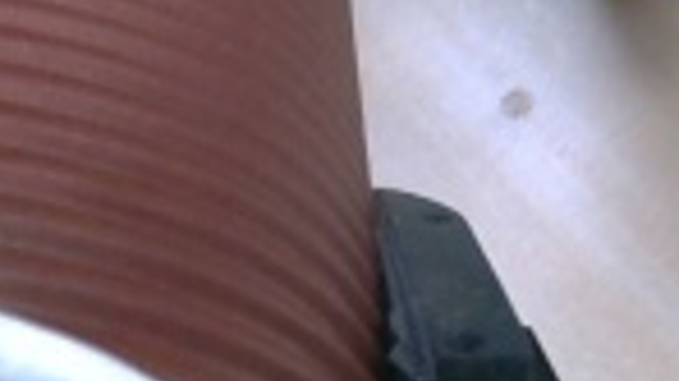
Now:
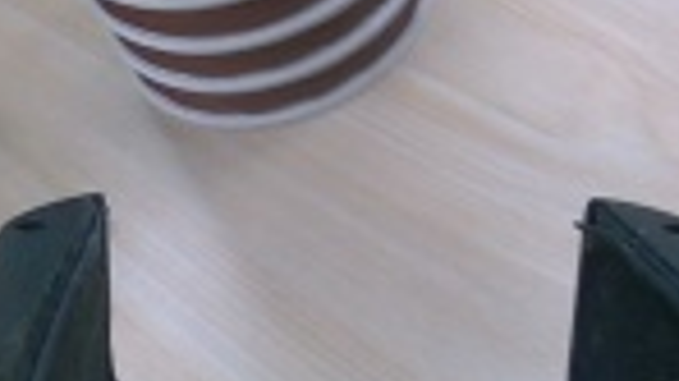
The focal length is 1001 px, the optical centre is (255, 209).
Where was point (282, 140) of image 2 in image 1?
out of view
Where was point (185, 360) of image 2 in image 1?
[611, 293]
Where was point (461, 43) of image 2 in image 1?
out of view
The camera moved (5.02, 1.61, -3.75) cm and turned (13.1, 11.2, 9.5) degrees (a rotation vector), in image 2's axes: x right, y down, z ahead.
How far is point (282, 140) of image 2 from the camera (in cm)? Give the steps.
Same point in image 1: out of view, so can't triangulate
Depth by eye ≈ 25.3 cm
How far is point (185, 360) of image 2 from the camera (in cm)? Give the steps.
Same point in image 1: (611, 293)
Lens distortion: small
Without the rotation = (611, 293) rotated by (-13.1, -11.2, -9.5) degrees = (440, 477)
Disparity in x = 440 - 185 = 255 px
Pixels from centre = 440 - 255 = 185 px
Depth = (focal length · move right - pixels from centre · move ahead) / disparity = (1001 · 5.02 - 185 · (-3.75)) / 255 = (5025.02 - (-693.75)) / 255 = 5718.77 / 255 = 22.4 cm
